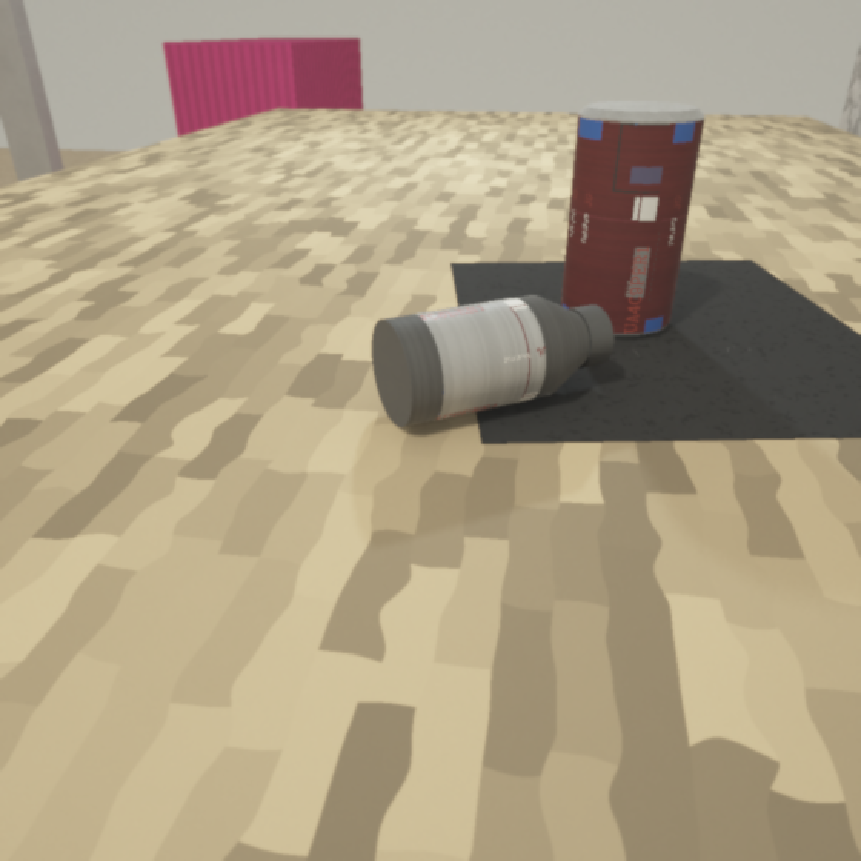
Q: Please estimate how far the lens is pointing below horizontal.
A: ~30 degrees
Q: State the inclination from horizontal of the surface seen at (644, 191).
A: ~90 degrees
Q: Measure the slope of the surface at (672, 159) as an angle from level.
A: ~90 degrees
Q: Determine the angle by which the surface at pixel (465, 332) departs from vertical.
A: ~55 degrees
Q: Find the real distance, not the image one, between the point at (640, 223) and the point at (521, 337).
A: ~118 mm
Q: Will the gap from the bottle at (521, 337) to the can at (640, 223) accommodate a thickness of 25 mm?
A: yes
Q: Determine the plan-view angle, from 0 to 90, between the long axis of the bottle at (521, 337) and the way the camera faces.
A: ~66 degrees
